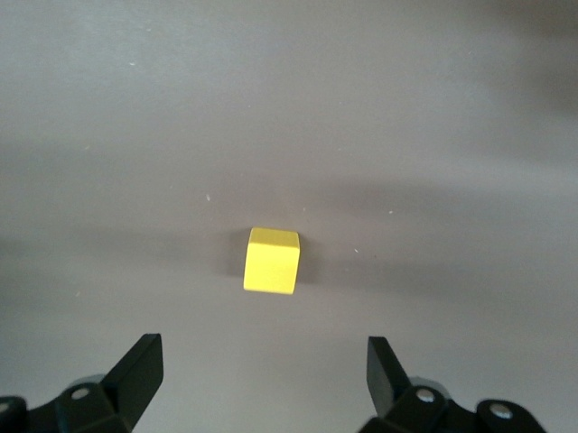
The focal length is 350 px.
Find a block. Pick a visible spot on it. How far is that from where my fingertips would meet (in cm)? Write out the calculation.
Where the fingertips would meet: pixel (268, 345), depth: about 16.4 cm
Block: pixel (272, 261), depth: about 33.5 cm
Ahead = object depth - fingertip depth = 33.5 - 16.4 = 17.1 cm
Right of the fingertips: about -0.7 cm
Down from the fingertips: about -1.8 cm
Total distance = sqrt(ahead^2 + right^2 + down^2) = sqrt(17.1^2 + (-0.7)^2 + (-1.8)^2) = 17.2 cm
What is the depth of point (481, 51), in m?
0.32
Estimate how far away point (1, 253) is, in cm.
38.6
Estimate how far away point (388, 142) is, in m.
0.35
